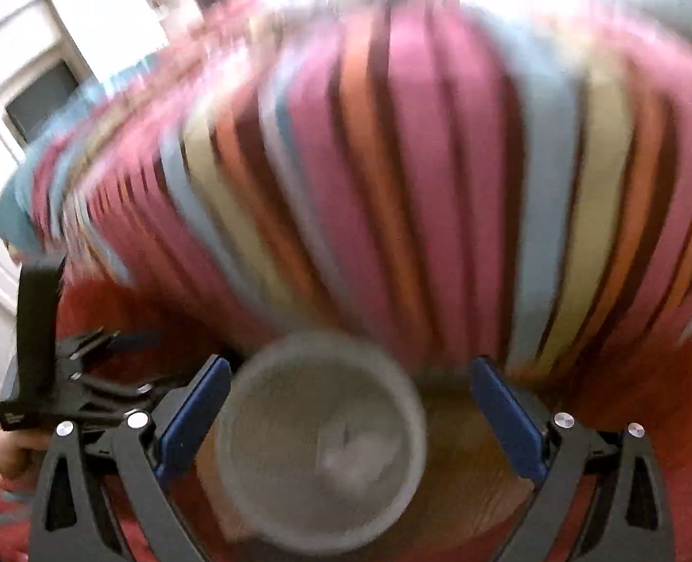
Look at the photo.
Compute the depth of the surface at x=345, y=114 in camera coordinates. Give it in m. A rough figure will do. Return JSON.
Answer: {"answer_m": 0.15}
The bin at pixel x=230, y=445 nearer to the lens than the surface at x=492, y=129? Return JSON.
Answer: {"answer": false}
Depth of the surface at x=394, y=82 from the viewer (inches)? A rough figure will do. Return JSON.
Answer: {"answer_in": 5}
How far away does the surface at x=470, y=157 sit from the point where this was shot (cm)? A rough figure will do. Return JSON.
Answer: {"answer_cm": 15}
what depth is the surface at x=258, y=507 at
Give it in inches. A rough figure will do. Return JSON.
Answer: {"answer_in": 10}
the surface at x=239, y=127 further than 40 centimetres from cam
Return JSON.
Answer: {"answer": false}
